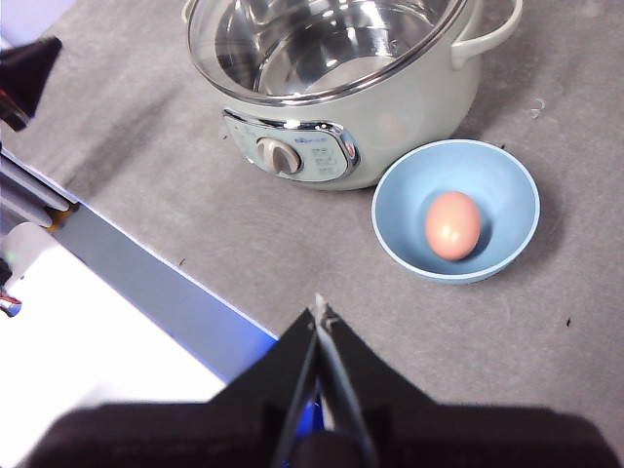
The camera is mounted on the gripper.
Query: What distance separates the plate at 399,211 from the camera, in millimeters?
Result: Roughly 370 millimeters.
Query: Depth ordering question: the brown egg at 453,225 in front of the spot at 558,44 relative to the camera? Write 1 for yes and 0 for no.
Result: 1
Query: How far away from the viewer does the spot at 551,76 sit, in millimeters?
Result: 421 millimeters.
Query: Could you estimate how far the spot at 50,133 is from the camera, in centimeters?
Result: About 61 centimeters from the camera.
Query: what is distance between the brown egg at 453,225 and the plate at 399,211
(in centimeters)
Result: Straight line: 5 centimeters.
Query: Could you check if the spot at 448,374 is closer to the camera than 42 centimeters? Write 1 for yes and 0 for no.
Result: 1
